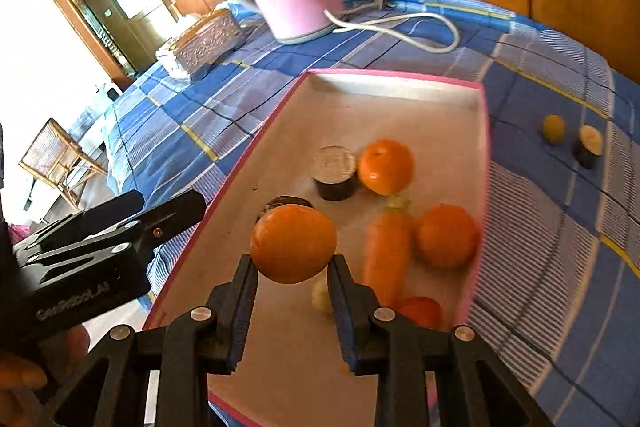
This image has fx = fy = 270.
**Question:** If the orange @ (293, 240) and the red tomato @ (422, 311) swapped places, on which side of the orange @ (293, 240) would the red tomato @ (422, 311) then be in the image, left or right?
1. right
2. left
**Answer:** 2

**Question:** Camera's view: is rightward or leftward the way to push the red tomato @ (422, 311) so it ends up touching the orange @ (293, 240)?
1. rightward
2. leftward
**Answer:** 2

